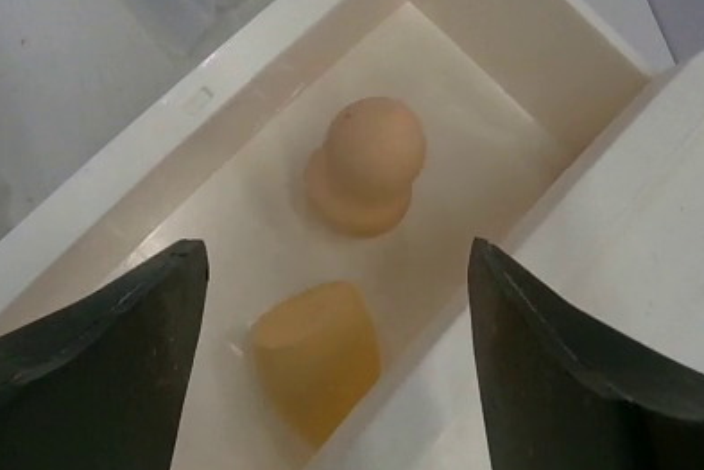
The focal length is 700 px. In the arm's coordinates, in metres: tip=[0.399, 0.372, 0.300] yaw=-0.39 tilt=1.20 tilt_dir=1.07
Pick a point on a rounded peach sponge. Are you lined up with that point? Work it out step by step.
Rounded peach sponge: pixel (366, 164)
Going straight down, the gripper lands at: (266, 309)
Error right in the image ≈ 0.030 m
Error up in the image ≈ 0.049 m
Image right, in the arm's axes = (cos(yaw), sin(yaw)) = (cos(-0.39), sin(-0.39)) = (0.925, -0.380)
Image up, in the arm's axes = (-sin(yaw), cos(yaw)) = (0.380, 0.925)
Move = error right * image right + error up * image up = 0.030 * (0.925, -0.380) + 0.049 * (0.380, 0.925) = (0.046, 0.034) m
Goal = tip + move = (0.399, 0.372) + (0.046, 0.034) = (0.445, 0.406) m
Distance to move = sqrt(0.046^2 + 0.034^2) = 0.057 m
Lined up (within 0.02 m)? 0.057 >= 0.02, so no
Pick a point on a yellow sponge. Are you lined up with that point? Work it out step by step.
Yellow sponge: pixel (316, 357)
Going straight down, the gripper lands at: (266, 309)
Error right in the image ≈ 0.013 m
Error up in the image ≈ -0.018 m
Image right, in the arm's axes = (cos(yaw), sin(yaw)) = (cos(-0.39), sin(-0.39)) = (0.925, -0.380)
Image up, in the arm's axes = (-sin(yaw), cos(yaw)) = (0.380, 0.925)
Move = error right * image right + error up * image up = 0.013 * (0.925, -0.380) + (-0.018) * (0.380, 0.925) = (0.005, -0.022) m
Goal = tip + move = (0.399, 0.372) + (0.005, -0.022) = (0.404, 0.350) m
Distance to move = sqrt(0.005^2 + (-0.022)^2) = 0.023 m
Lined up (within 0.02 m)? 0.023 >= 0.02, so no
